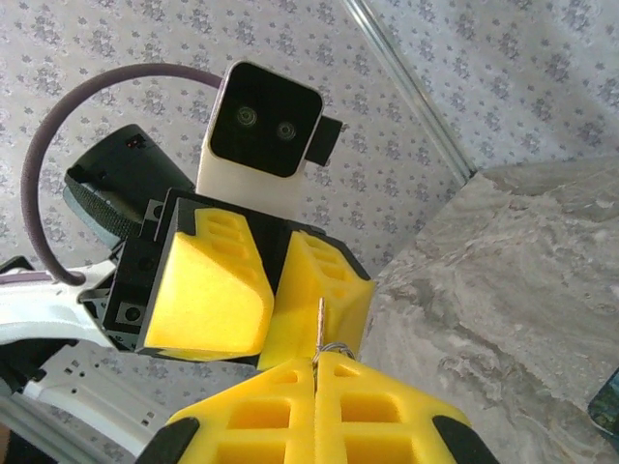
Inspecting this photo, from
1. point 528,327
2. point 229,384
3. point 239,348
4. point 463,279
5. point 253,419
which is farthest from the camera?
point 229,384

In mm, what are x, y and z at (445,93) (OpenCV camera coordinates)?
(297, -308, 830)

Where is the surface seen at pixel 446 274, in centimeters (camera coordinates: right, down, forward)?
(23.5, 7.2, 65.5)

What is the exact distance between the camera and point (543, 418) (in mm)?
371

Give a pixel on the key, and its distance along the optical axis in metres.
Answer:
[319, 324], 0.103 metres

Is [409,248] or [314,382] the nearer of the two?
[314,382]

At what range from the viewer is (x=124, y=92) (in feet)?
2.298

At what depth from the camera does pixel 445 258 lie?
2.276ft

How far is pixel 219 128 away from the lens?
0.158 m

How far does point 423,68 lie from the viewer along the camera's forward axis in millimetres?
830

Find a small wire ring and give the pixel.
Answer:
(334, 351)

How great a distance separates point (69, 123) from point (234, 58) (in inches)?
13.10

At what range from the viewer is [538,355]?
0.426 metres

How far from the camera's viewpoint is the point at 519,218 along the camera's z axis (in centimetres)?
64.2

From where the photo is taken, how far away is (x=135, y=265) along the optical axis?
161 mm

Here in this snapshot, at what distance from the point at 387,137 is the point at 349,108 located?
0.113m

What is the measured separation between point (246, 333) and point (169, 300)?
0.081 feet

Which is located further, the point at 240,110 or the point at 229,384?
the point at 229,384

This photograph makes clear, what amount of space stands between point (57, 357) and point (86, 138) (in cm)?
43.0
